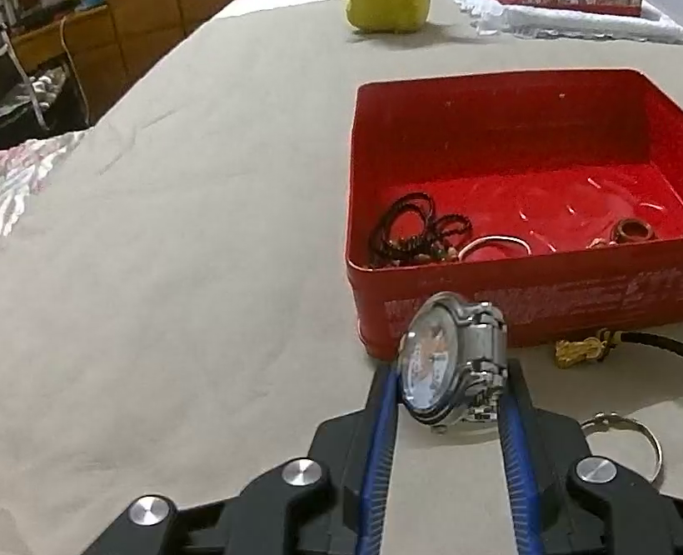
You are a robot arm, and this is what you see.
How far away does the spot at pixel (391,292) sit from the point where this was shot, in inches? Maybe 9.5 in.
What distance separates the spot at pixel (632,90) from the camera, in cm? That's 36.8 cm.
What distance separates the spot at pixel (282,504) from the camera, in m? The camera is 0.077 m from the spot at pixel (282,504).
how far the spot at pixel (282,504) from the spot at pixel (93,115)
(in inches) Around 110.9 in.
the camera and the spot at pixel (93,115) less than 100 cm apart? No
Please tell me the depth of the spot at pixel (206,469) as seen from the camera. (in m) Looks like 0.244 m.
